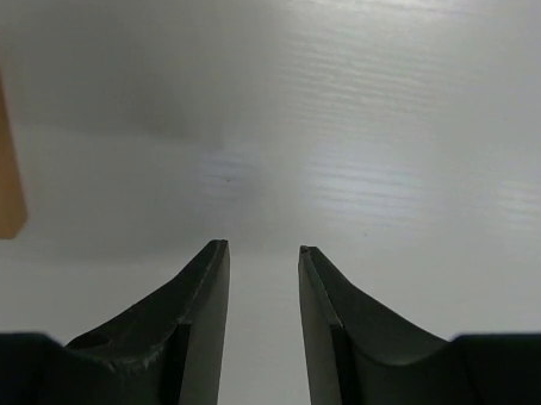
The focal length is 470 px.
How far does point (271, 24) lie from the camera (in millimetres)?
156

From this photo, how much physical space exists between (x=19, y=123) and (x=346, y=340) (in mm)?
145

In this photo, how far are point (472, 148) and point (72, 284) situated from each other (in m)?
0.177

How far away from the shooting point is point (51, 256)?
0.638ft

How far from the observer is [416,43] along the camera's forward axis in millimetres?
163

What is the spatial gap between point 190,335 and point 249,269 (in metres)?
0.131

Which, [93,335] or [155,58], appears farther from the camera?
[155,58]

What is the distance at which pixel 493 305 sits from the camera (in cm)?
23.2

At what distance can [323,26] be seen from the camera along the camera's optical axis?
0.516 ft

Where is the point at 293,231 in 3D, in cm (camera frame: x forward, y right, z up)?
(19.9, 1.0, -1.2)

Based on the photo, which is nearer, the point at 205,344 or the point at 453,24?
the point at 205,344

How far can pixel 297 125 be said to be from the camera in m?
0.175

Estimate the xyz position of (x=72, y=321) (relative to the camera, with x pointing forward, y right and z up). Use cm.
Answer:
(21.3, -9.0, -5.4)

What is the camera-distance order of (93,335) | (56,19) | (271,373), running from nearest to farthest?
(93,335)
(56,19)
(271,373)

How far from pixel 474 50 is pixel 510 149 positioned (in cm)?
4.6

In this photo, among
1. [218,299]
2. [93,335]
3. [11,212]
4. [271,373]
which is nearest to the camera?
[93,335]

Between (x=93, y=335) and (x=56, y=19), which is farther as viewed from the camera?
(x=56, y=19)

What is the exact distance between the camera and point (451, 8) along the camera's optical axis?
0.158m

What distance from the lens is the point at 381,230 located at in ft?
0.665

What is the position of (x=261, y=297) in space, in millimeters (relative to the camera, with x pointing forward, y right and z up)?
(216, -4, -43)

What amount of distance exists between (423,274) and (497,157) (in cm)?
6.3

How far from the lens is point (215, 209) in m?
0.190

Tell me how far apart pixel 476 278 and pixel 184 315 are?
0.584ft
